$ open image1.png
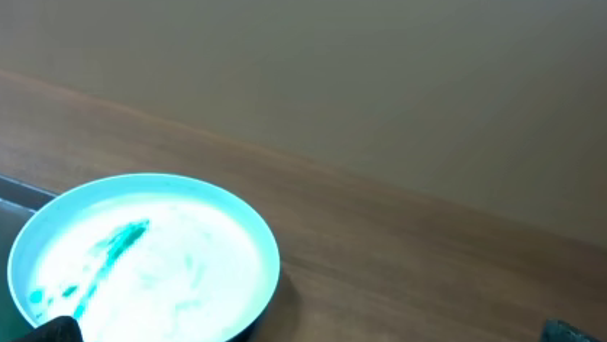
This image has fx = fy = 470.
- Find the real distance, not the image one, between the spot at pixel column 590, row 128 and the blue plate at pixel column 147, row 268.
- 52.1 cm.
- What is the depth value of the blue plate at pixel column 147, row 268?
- 34.7 cm.
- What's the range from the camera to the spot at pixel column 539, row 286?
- 49.7 cm.
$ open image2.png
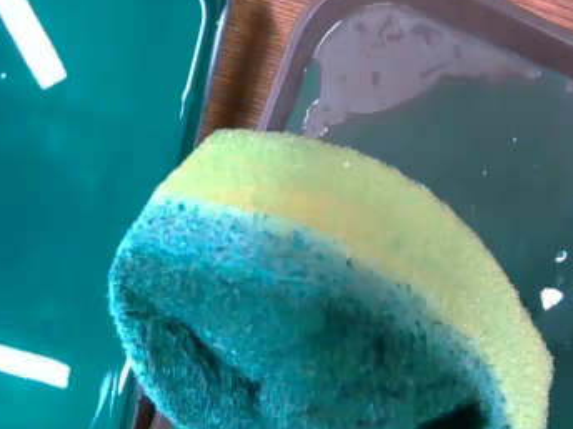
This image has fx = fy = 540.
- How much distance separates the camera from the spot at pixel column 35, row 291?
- 25.3 cm.
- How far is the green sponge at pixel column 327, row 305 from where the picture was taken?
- 6.7 cm.
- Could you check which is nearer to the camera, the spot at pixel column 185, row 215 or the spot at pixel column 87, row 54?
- The spot at pixel column 185, row 215.
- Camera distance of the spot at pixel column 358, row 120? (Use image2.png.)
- 24.7 cm.
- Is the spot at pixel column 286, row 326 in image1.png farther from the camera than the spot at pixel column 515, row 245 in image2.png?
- Yes.
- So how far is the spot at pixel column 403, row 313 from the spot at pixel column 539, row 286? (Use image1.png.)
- 19.3 cm.
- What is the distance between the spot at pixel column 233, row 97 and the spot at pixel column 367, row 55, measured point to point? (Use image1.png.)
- 17.8 cm.
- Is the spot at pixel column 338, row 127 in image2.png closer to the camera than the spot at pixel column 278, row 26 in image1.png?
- Yes.
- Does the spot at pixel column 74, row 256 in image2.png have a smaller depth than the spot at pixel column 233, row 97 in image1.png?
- Yes.
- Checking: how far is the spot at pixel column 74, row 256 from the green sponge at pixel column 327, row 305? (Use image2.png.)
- 21.1 cm.
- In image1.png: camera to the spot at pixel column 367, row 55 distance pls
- 56.1 cm.
